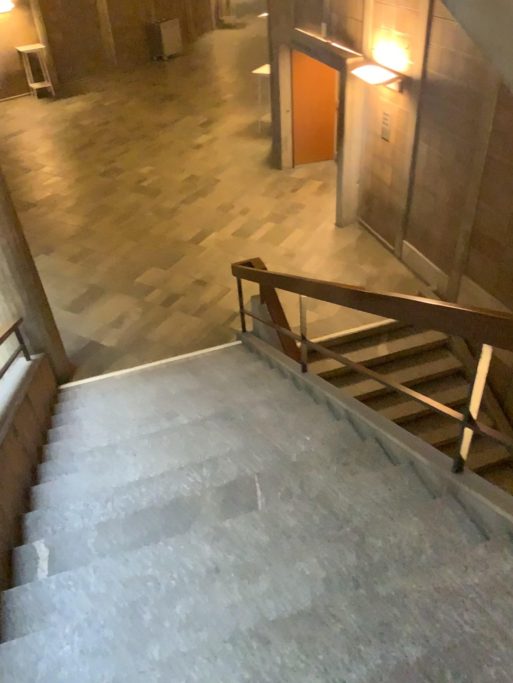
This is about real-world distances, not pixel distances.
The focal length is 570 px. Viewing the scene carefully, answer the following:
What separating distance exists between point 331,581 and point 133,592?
2.61 ft

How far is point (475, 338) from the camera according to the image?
2.08 metres

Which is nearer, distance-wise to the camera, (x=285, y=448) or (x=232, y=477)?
(x=232, y=477)

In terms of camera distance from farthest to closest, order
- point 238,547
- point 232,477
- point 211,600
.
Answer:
1. point 232,477
2. point 238,547
3. point 211,600

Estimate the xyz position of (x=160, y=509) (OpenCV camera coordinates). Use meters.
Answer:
(-0.48, 0.89, 2.87)

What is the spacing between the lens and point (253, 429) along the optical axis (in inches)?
147

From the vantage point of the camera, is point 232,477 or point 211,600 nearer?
point 211,600

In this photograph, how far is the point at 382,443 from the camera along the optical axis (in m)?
3.11

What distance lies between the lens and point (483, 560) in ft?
6.86

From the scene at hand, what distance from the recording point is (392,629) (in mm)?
1823

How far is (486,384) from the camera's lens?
2166 mm

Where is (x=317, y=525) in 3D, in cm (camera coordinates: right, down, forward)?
(27, 84, 248)

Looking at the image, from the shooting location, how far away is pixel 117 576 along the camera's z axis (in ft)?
7.85

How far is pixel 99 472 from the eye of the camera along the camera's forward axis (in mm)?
3480

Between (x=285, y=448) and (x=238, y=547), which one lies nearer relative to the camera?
(x=238, y=547)

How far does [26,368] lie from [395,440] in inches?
121

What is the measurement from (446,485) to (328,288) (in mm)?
1159

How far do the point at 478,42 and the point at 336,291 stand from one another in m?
1.33

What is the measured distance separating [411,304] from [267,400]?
1.96 m

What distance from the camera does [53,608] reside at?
2.25 meters

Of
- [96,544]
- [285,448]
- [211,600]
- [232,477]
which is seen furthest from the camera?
[285,448]

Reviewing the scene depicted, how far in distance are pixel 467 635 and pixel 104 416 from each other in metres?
3.36

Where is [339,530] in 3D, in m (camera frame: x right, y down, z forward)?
(0.36, 0.84, 2.41)
